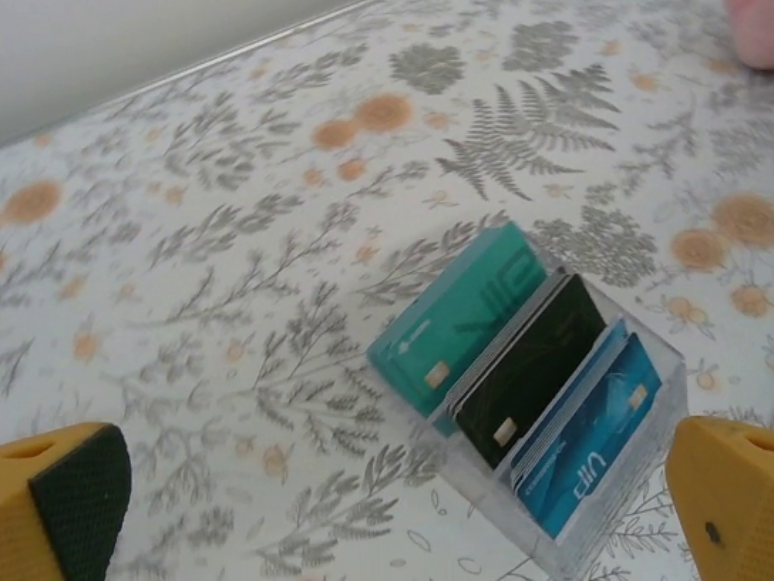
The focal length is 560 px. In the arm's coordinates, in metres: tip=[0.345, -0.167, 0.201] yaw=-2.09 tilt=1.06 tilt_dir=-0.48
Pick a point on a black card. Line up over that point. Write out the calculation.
Black card: at (501, 409)
Spot straight below the gripper: (433, 564)
Offset right in the picture ≈ 0.034 m
Offset up in the picture ≈ 0.053 m
Picture right, in the arm's axes = (cos(yaw), sin(yaw)) = (cos(-2.09), sin(-2.09)) = (-0.496, -0.868)
Picture up, in the arm's axes = (-sin(yaw), cos(yaw)) = (0.868, -0.496)
Move = offset right * picture right + offset up * picture up = 0.034 * (-0.496, -0.868) + 0.053 * (0.868, -0.496) = (0.029, -0.056) m
Target = tip + move = (0.345, -0.167) + (0.029, -0.056) = (0.374, -0.223) m
Distance to move = sqrt(0.029^2 + (-0.056)^2) = 0.063 m
Lined up already (within 0.02 m)? 0.063 >= 0.02, so no
